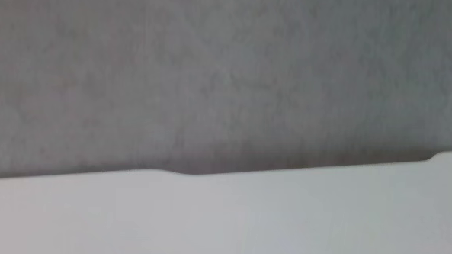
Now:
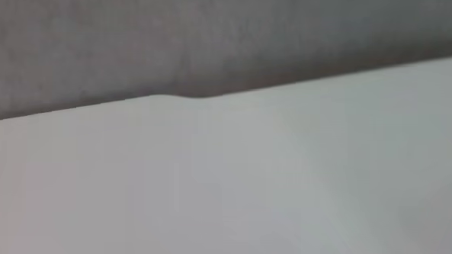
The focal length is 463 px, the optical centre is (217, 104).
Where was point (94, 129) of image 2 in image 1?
[90, 192]
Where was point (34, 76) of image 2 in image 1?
[39, 140]
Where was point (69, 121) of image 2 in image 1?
[66, 184]
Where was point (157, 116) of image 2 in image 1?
[151, 185]
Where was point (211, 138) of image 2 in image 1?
[202, 206]
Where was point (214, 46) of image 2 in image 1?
[208, 128]
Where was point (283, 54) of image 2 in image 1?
[269, 141]
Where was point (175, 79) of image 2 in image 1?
[169, 155]
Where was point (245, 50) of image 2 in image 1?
[235, 134]
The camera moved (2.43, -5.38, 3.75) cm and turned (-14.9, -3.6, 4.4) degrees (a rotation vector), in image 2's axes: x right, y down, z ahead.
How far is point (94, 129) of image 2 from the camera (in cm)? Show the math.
In image 1: (90, 192)
Lens distortion: small
Corrected for the turn = (90, 192) rotated by (14.9, 3.6, -4.4) degrees = (125, 78)
Parallax in y = 78 - 129 = -51 px
Pixels from centre = 78 - 104 = -26 px
Depth = (focal length * move down - pixels from centre * move ahead) / parallax = (463 * (-5.38) - (-26) * 3.75) / (-51) = (-2490.94 - (-97.5)) / (-51) = -2393.44 / (-51) = 46.9 cm
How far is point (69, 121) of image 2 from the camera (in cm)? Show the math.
In image 1: (66, 184)
Lens distortion: small
Corrected for the turn = (66, 184) rotated by (14.9, 3.6, -4.4) degrees = (101, 72)
Parallax in y = 72 - 121 = -49 px
Pixels from centre = 72 - 104 = -32 px
Depth = (focal length * move down - pixels from centre * move ahead) / parallax = (463 * (-5.38) - (-32) * 3.75) / (-49) = (-2490.94 - (-120)) / (-49) = -2370.94 / (-49) = 48.4 cm
